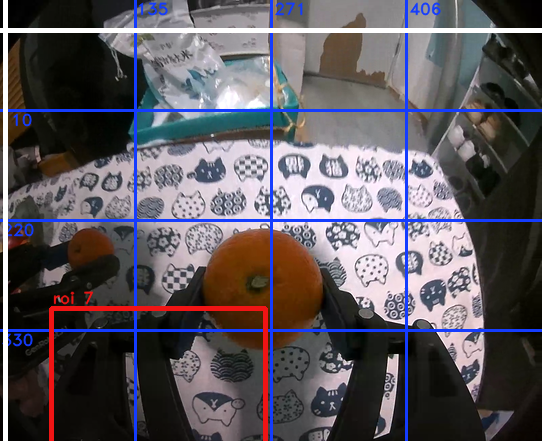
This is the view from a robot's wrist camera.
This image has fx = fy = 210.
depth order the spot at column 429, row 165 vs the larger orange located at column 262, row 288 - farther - The spot at column 429, row 165
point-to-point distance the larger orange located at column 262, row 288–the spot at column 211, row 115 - 35.3 centimeters
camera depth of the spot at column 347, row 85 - 117.5 centimeters
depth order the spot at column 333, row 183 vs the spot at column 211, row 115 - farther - The spot at column 211, row 115
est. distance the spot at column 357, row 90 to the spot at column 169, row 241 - 151.6 centimeters
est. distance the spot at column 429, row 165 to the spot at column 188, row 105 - 47.2 centimeters
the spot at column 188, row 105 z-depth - 38.4 centimeters
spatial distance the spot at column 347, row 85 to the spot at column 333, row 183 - 139.7 centimeters
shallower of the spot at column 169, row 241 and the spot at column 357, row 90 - The spot at column 169, row 241
